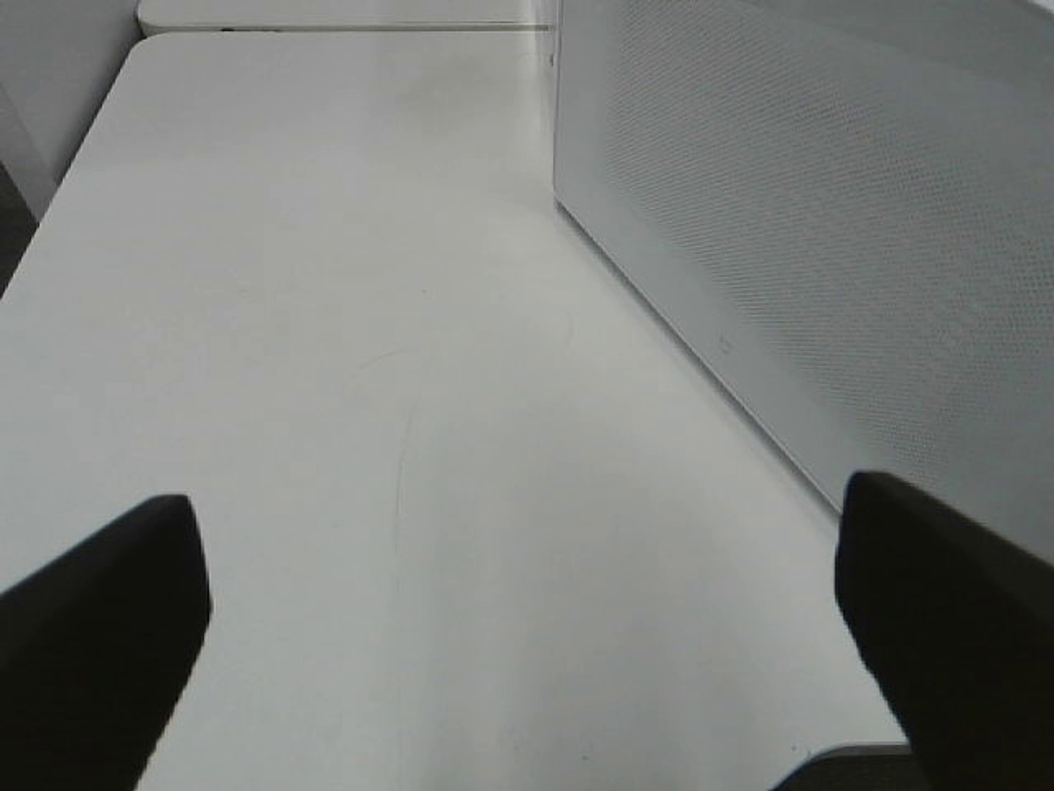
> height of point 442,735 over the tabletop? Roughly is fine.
0 centimeters
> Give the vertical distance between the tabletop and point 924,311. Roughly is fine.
13 centimeters
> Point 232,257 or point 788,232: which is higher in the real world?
point 788,232
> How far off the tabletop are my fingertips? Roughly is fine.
24 centimeters
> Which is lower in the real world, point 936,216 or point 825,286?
point 825,286
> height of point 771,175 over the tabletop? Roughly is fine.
14 centimeters
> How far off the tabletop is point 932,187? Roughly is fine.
18 centimeters
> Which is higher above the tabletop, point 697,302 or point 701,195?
point 701,195
